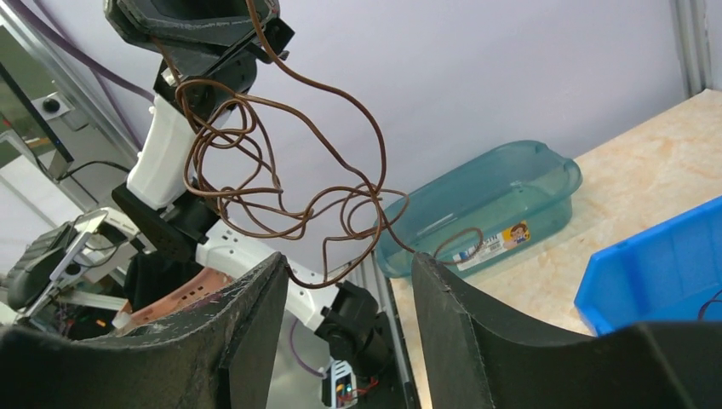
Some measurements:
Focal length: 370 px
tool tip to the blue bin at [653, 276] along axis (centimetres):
12
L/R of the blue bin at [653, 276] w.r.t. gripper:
right
